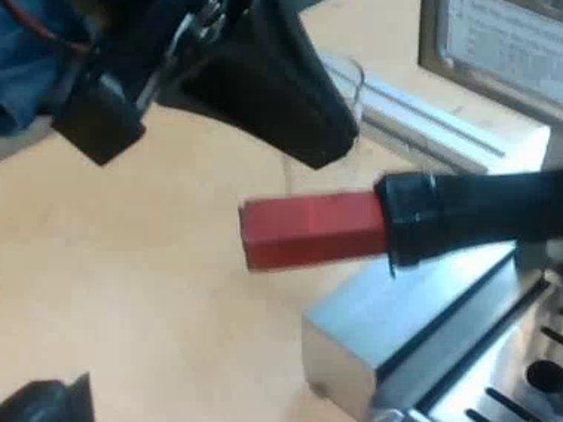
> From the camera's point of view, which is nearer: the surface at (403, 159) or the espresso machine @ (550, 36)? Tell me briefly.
The espresso machine @ (550, 36), by the look of it.
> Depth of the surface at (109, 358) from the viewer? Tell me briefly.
Close to 50.7 cm.
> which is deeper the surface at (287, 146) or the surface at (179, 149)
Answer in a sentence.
The surface at (179, 149) is farther.
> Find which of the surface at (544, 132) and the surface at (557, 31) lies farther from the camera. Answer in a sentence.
The surface at (544, 132) is further away.
